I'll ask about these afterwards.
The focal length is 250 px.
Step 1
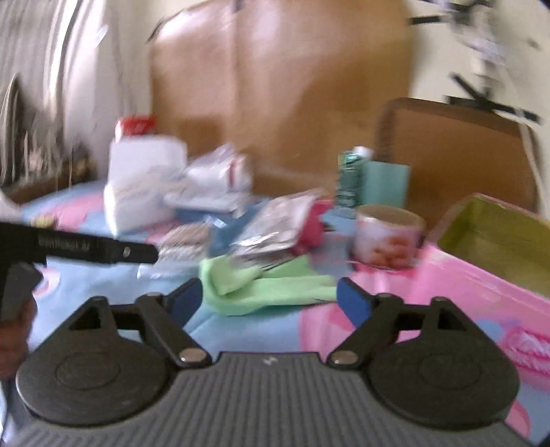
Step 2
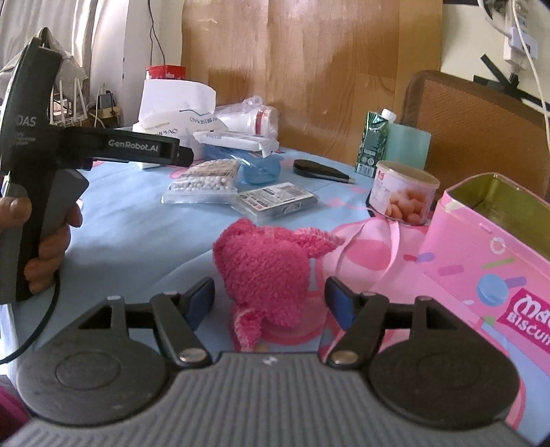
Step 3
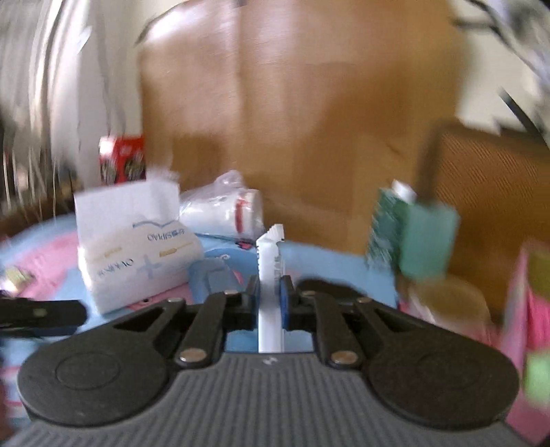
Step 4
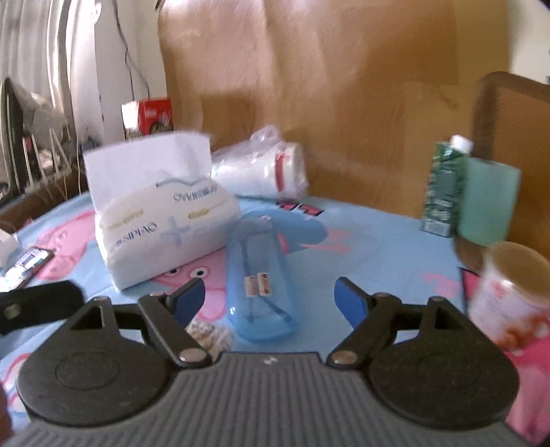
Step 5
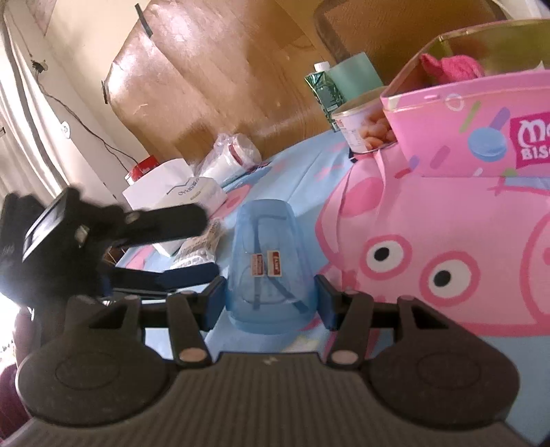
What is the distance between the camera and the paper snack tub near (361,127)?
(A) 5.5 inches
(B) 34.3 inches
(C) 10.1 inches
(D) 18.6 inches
(C) 10.1 inches

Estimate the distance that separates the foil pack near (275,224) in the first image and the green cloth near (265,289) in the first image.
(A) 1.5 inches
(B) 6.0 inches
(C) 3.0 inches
(C) 3.0 inches

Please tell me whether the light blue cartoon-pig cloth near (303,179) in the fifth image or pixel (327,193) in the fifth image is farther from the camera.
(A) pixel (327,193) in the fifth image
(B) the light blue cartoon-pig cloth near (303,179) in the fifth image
(B) the light blue cartoon-pig cloth near (303,179) in the fifth image

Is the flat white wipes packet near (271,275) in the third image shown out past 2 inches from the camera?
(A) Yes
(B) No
(A) Yes

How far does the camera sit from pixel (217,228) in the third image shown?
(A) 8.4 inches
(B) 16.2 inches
(B) 16.2 inches

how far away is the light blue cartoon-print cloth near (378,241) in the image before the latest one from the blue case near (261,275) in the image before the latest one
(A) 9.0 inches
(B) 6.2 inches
(B) 6.2 inches

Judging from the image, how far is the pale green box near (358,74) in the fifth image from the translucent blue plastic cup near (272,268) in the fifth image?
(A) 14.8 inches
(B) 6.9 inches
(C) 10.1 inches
(A) 14.8 inches

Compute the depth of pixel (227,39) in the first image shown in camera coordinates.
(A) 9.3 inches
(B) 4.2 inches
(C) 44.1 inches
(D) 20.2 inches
(D) 20.2 inches

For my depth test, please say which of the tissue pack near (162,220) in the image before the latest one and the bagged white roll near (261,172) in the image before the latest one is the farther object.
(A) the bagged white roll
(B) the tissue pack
(A) the bagged white roll

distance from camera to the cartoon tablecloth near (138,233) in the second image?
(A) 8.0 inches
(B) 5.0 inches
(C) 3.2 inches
(A) 8.0 inches

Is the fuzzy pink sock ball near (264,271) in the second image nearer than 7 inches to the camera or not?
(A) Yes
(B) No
(A) Yes

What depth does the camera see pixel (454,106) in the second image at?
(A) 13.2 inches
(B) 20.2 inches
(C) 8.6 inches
(A) 13.2 inches

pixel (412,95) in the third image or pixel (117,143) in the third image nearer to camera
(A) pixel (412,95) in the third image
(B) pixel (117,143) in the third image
(A) pixel (412,95) in the third image

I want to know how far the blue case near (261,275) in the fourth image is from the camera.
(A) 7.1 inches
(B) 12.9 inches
(A) 7.1 inches

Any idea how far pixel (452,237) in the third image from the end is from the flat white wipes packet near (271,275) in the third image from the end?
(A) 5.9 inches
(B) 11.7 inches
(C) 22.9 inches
(B) 11.7 inches

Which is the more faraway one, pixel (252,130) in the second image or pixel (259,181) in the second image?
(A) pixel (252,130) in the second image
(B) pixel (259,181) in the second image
(A) pixel (252,130) in the second image

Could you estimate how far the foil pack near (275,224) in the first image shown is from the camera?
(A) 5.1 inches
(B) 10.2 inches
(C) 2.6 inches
(B) 10.2 inches

